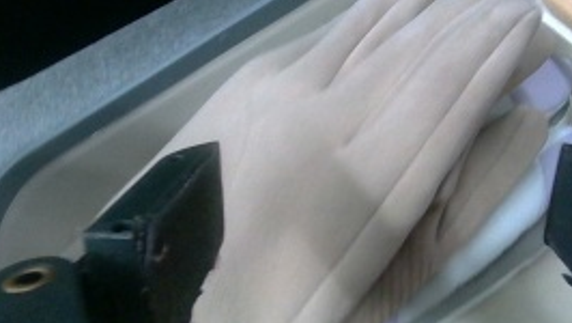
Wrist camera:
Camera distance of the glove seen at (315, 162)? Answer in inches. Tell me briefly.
Looks like 5.4 inches.
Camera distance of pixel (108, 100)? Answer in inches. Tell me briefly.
Looks like 8.7 inches.
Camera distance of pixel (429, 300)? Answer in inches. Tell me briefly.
Looks like 6.0 inches.
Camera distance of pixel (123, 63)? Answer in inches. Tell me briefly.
Looks like 52.2 inches.
